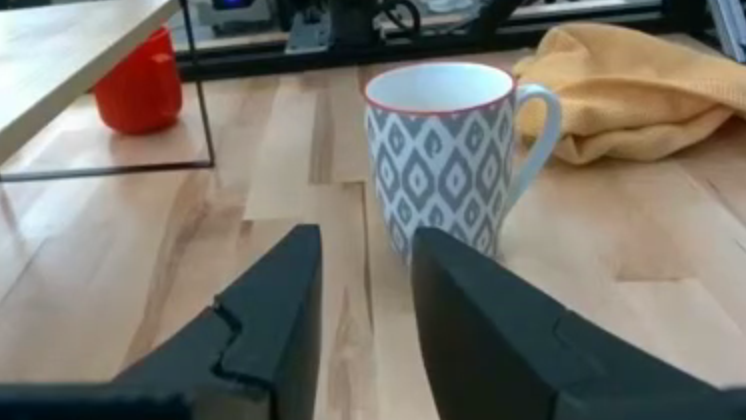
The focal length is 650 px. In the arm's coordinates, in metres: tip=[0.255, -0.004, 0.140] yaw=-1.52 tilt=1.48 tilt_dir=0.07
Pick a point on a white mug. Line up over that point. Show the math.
White mug: pixel (445, 165)
Spot straight below the gripper: below the image
Gap right in the image ≈ 0.045 m
Gap up in the image ≈ 0.194 m
Image right, in the arm's axes = (cos(yaw), sin(yaw)) = (cos(-1.52), sin(-1.52)) = (0.051, -0.999)
Image up, in the arm's axes = (-sin(yaw), cos(yaw)) = (0.999, 0.051)
Move = gap right × image right + gap up × image up = 0.045 × (0.051, -0.999) + 0.194 × (0.999, 0.051) = (0.196, -0.035) m
Goal = tip + move = (0.255, -0.004) + (0.196, -0.035) = (0.451, -0.039) m
Length of the move = √(0.196² + (-0.035)²) = 0.199 m
Already lined up (within 0.02 m)? 0.199 ≥ 0.02, so no
